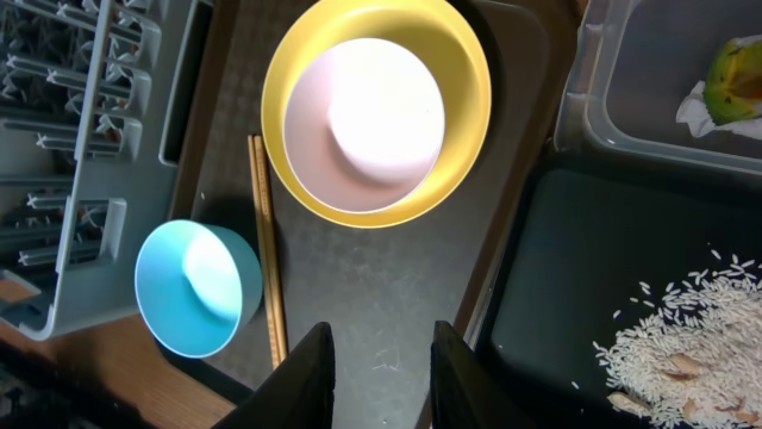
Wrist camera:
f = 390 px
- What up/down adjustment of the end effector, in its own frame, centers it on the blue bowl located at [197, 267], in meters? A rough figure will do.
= down: 0.13
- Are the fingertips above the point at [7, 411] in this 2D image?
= yes
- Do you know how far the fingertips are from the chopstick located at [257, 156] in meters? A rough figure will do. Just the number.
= 0.29
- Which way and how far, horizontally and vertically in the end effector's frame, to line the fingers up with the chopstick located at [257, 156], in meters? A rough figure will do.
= left: 0.11, down: 0.03
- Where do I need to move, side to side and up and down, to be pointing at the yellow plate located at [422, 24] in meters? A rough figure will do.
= right: 0.03, up: 0.08
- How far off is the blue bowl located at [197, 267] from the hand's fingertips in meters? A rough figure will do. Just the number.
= 0.33
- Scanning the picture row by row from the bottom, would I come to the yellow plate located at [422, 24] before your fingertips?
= no
